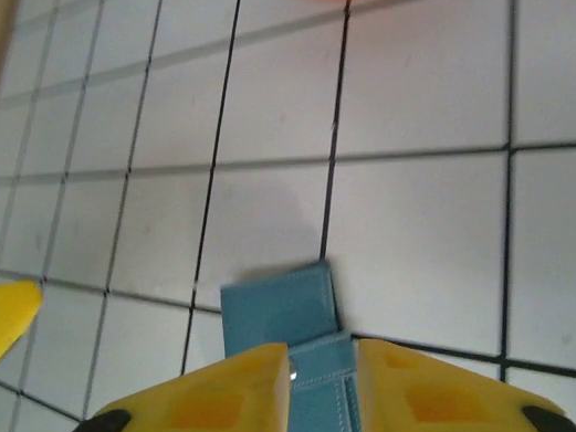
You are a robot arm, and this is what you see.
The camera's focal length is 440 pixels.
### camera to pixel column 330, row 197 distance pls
25.9cm or so.

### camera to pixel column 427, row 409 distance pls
7.0cm or so.

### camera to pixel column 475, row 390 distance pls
6.7cm or so.

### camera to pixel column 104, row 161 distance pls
40.0cm or so.

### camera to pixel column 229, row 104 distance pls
32.3cm or so.

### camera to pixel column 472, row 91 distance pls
22.1cm or so.

